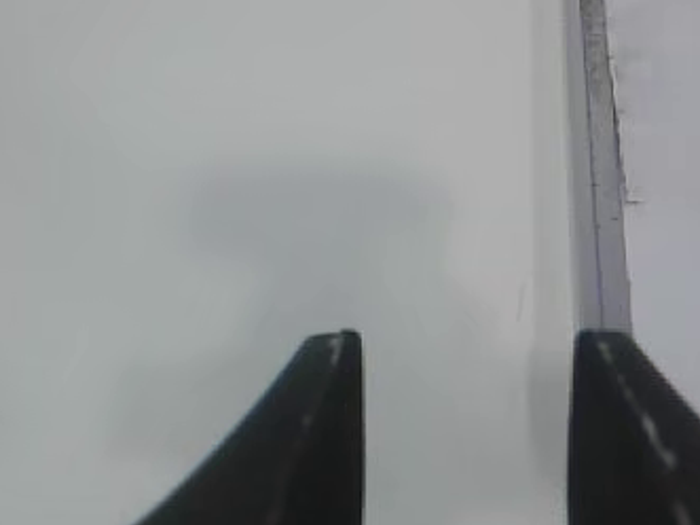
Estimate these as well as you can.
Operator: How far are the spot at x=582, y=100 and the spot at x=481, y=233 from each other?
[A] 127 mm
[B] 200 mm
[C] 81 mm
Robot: [C]
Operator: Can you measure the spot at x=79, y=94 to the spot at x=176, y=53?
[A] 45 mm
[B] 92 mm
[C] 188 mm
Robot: [A]
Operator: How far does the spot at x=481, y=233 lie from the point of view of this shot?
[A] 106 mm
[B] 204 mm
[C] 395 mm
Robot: [C]
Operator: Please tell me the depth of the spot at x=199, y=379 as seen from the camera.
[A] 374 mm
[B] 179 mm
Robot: [A]
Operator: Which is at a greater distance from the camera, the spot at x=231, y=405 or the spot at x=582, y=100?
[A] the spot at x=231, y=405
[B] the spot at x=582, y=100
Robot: [B]
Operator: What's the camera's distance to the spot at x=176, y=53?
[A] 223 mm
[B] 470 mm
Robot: [B]
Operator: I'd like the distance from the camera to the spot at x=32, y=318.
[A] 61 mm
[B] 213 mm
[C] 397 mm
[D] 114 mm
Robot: [C]
